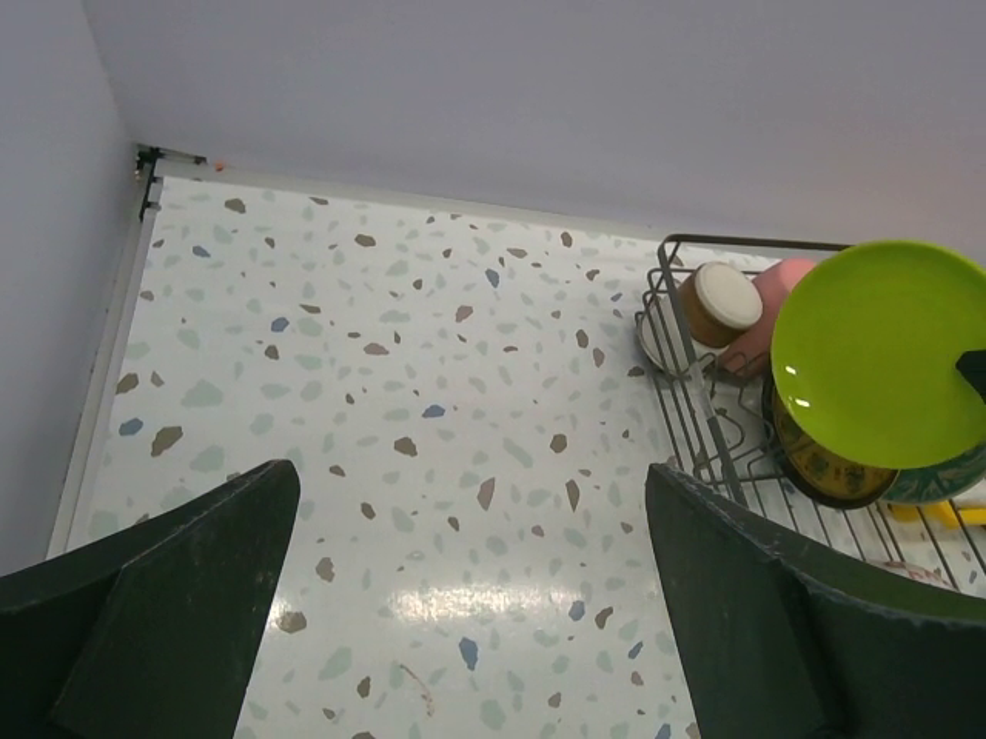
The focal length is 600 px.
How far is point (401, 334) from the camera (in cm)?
52.1
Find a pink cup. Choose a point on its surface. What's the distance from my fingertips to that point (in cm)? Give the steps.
Where the fingertips would meet: at (469, 473), depth ≈ 14.8 cm
Pink cup: at (744, 357), depth ≈ 55.8 cm
Forward = object depth - fingertip depth = 55.8 - 14.8 = 41.0 cm
Right of the fingertips ≈ 23.4 cm
Down from the fingertips ≈ -4.0 cm
Total distance = sqrt(forward^2 + right^2 + down^2) = sqrt(41.0^2 + 23.4^2 + (-4.0)^2) = 47.4 cm
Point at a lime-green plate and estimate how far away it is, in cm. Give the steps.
Position in the image: (874, 327)
Edge pixels: (878, 242), (878, 465)
Size in the image = 465 - 242 = 223 px
True size ≈ 15.0 cm
Distance from the camera = focal length * true size / size in the image = 600 * 15.0 / 223 = 40.4 cm
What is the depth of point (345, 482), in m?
0.45
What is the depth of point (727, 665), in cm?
9.6
